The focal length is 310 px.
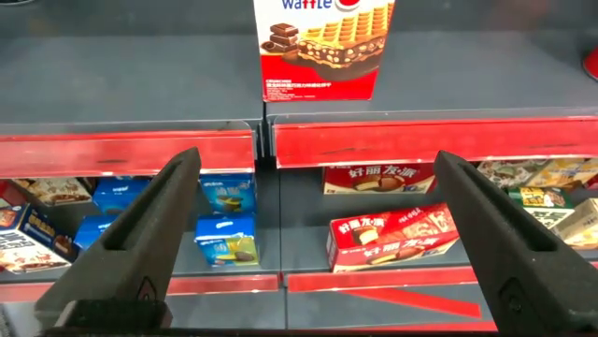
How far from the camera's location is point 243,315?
30.24 inches

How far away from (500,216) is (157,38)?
0.372 meters

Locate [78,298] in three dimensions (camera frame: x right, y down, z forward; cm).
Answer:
(-4.6, 2.7, 6.4)

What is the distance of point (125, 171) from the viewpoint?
29.1cm

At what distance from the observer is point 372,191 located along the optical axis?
0.697 metres

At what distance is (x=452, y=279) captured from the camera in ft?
2.057

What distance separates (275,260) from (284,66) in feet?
1.507

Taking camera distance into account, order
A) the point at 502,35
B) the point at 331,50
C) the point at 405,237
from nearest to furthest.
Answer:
1. the point at 331,50
2. the point at 502,35
3. the point at 405,237

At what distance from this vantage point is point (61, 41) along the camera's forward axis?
1.117 ft

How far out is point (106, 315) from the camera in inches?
2.39

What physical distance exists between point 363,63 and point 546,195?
48.4 centimetres

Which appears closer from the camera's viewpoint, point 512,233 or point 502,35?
point 512,233

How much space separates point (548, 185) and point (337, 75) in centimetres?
55.9

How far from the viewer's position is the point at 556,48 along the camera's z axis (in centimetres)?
33.9

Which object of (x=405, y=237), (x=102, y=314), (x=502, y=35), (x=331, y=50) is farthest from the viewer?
(x=405, y=237)

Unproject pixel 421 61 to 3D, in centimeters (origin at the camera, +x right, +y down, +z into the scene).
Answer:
(13.2, -11.4, 32.2)

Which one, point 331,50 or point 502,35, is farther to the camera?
point 502,35

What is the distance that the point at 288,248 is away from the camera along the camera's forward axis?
2.078 feet

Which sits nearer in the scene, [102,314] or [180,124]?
[102,314]

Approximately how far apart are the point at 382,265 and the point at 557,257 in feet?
1.897

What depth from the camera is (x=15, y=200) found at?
59.9 centimetres

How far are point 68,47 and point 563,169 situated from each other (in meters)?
0.784

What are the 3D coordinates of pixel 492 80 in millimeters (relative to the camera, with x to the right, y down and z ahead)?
(197, -88, 306)
